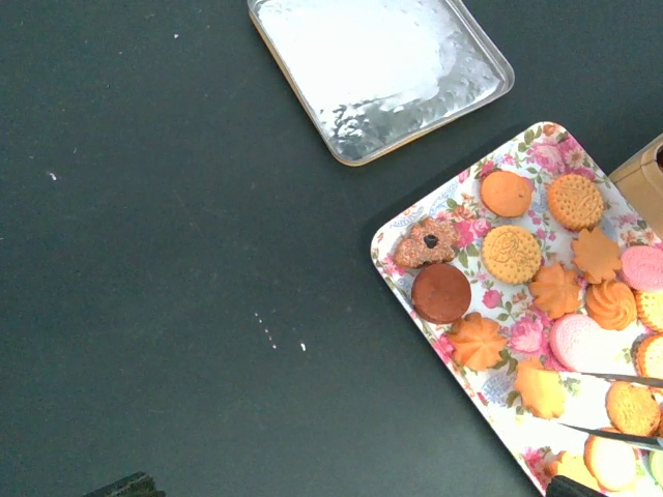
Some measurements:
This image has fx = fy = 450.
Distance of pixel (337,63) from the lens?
39.1 centimetres.
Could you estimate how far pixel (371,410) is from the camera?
31.8 centimetres.
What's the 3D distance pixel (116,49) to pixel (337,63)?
18.3 centimetres.
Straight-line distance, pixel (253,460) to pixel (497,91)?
35.8 centimetres.
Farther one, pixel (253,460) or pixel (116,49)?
Pixel (116,49).
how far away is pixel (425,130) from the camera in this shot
37.4 centimetres.
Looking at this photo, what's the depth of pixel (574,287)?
34.5 centimetres.
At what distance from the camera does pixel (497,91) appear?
39.5 centimetres.
